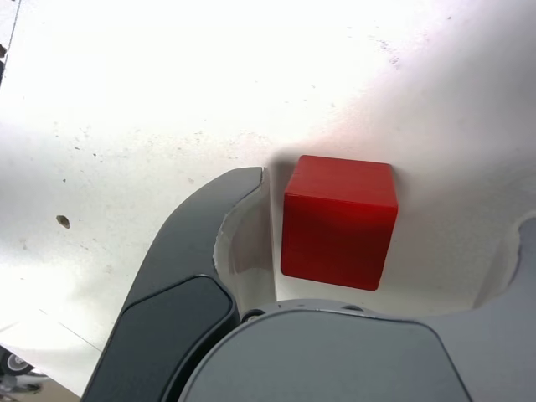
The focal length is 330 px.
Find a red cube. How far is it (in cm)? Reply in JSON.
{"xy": [338, 222], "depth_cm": 11.9}
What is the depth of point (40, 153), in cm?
19.3
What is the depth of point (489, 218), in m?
0.14
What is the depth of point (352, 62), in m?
0.13
